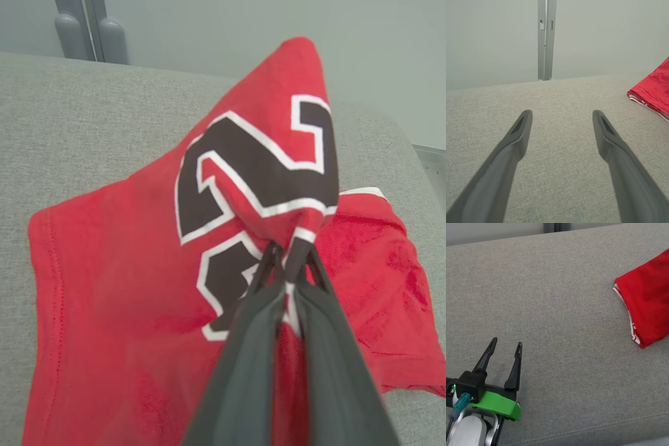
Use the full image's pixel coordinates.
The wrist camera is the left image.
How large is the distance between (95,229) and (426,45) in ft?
2.359

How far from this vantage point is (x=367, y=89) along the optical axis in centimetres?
66.6

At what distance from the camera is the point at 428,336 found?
0.215m

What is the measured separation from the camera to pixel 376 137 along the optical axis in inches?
14.32

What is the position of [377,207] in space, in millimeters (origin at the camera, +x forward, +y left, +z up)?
(241, -131, 13)

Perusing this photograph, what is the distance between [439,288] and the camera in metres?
0.279

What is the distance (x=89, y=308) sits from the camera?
194 millimetres

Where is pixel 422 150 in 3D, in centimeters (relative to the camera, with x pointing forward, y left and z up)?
(87.7, -63.2, 23.2)

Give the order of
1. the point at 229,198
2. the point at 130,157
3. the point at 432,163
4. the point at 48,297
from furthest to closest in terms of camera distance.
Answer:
the point at 432,163, the point at 130,157, the point at 48,297, the point at 229,198

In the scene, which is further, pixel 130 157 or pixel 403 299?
pixel 130 157

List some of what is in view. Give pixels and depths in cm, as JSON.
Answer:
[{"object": "garment", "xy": [129, 279], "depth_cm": 16.9}]

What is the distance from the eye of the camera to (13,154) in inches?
10.38

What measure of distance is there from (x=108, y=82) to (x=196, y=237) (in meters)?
0.278

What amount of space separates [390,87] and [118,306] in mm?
751

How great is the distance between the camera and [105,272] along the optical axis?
189 millimetres

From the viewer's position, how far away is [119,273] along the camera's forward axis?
6.98 inches

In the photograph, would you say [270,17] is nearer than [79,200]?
No

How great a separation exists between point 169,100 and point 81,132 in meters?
0.091
